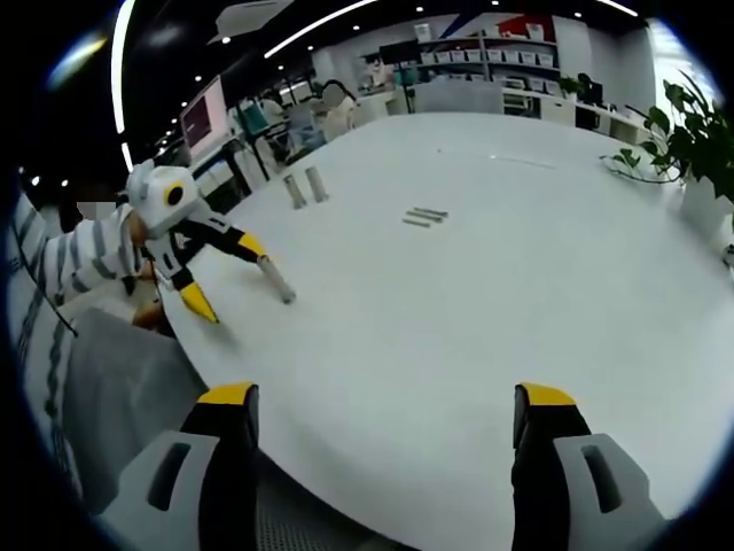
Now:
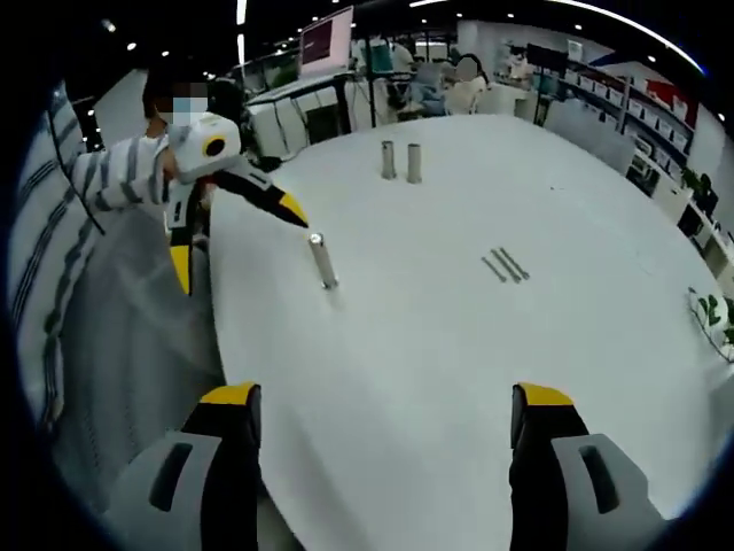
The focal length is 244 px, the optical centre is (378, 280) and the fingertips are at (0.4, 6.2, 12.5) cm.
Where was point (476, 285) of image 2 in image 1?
[405, 240]
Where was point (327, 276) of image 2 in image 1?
[283, 291]
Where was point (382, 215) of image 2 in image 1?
[308, 232]
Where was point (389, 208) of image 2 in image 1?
[311, 225]
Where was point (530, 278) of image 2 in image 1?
[449, 215]
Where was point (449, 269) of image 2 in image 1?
[379, 240]
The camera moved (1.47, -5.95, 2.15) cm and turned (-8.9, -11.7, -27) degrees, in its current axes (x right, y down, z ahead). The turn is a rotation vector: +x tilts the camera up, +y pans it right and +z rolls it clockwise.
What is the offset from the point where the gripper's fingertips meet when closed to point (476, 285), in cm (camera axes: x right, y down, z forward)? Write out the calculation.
In image 1: (405, 240)
Lens distortion: small
Without the rotation = (405, 240) rotated by (8.9, 11.7, 27) degrees = (484, 228)
Shift in y = 228 - 285 = -57 px
Pixels from centre = 228 - 280 = -52 px
Depth = (focal length × move down - pixels from centre × move ahead) / shift = (244 × (-5.95) - (-52) × 2.15) / (-57) = (-1451.8 - (-111.8)) / (-57) = -1340 / (-57) = 23.5 cm
Right of the camera ≈ 9.9 cm
Down from the camera ≈ 0.5 cm
Offset = (right, down, depth) - fingertips = (9.9, 0.5, 23.5) - (0.4, 6.2, 12.5) = (9.5, -5.7, 11.0) cm
Would the fingertips close on that exact spot? no
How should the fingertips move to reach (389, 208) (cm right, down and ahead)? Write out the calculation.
In image 1: (311, 225)
Lens distortion: small
Without the rotation = (311, 225) rotated by (8.9, 11.7, 27) degrees = (400, 172)
Shift in y = 172 - 208 = -36 px
Pixels from centre = 172 - 280 = -108 px
Depth = (focal length × move down - pixels from centre × move ahead) / shift = (244 × (-5.95) - (-108) × 2.15) / (-36) = (-1451.8 - (-232.2)) / (-36) = -1219.6 / (-36) = 33.9 cm
Right of the camera ≈ 1.5 cm
Down from the camera ≈ -10.4 cm
Offset = (right, down, depth) - fingertips = (1.5, -10.4, 33.9) - (0.4, 6.2, 12.5) = (1.1, -16.6, 21.4) cm
Would the fingertips close on that exact spot? no
